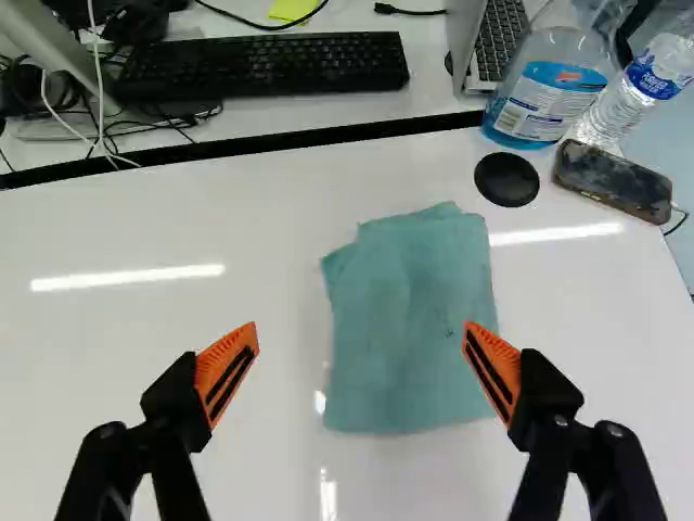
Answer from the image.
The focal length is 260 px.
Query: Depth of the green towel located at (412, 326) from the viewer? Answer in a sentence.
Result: The estimated depth of the green towel located at (412, 326) from the camera is 28.1 centimetres.
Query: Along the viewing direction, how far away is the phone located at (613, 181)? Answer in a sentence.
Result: The z-distance from the camera to the phone located at (613, 181) is 34.7 centimetres.
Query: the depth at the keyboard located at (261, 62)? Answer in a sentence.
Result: The depth of the keyboard located at (261, 62) is 38.7 centimetres.
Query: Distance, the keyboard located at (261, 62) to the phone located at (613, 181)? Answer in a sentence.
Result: Taking depth into account, the keyboard located at (261, 62) and the phone located at (613, 181) are 53.4 centimetres apart.
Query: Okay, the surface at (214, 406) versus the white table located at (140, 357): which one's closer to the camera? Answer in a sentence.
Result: Of the surface at (214, 406) and the white table located at (140, 357), the lower depth value goes to the surface at (214, 406).
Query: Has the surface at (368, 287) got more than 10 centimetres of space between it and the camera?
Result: Yes.
